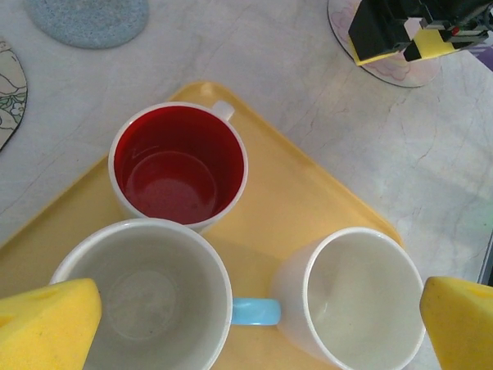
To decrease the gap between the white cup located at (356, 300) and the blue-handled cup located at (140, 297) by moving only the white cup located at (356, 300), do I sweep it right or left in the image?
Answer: left
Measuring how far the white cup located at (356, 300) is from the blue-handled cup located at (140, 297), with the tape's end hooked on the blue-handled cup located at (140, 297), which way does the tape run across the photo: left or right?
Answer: right
